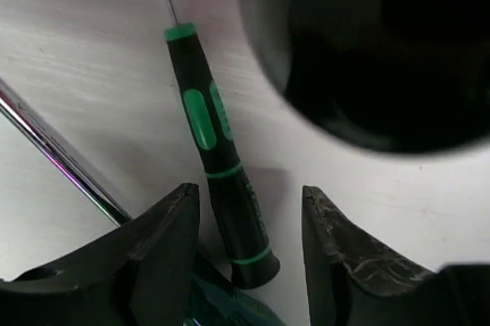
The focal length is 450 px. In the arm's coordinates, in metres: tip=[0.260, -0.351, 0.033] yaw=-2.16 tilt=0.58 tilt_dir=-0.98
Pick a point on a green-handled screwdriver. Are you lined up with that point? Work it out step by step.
Green-handled screwdriver: pixel (235, 210)
Spot straight below the gripper: (244, 183)
Offset right in the picture ≈ -0.003 m
Offset up in the picture ≈ -0.009 m
Picture right, in the arm's axes = (cos(yaw), sin(yaw)) = (cos(-2.16), sin(-2.16)) = (-0.556, -0.831)
Picture up, in the arm's axes = (-sin(yaw), cos(yaw)) = (0.831, -0.556)
Move = offset right * picture right + offset up * picture up = -0.003 * (-0.556, -0.831) + (-0.009) * (0.831, -0.556) = (-0.006, 0.007) m
New position = tip + move = (0.260, -0.351) + (-0.006, 0.007) = (0.254, -0.344) m
Distance to move = sqrt((-0.006)^2 + 0.007^2) = 0.009 m
Lined up (within 0.02 m)? 0.009 < 0.02, so yes
